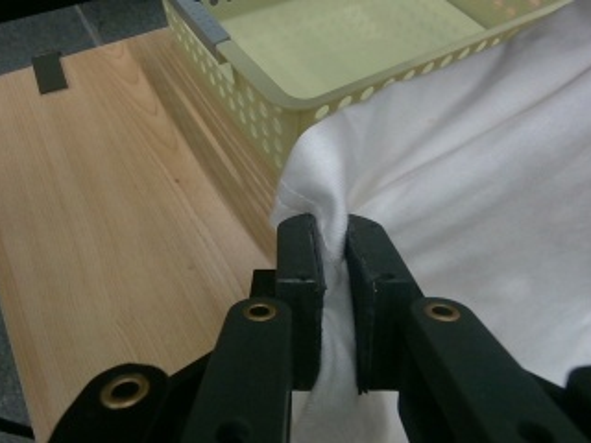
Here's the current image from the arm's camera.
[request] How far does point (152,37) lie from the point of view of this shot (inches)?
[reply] 13.6
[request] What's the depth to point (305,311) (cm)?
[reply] 7.7
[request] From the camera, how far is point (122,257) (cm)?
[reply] 23.4
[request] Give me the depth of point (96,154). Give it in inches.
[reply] 10.8
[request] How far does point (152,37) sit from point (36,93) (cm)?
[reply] 10.6
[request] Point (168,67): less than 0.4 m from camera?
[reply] yes
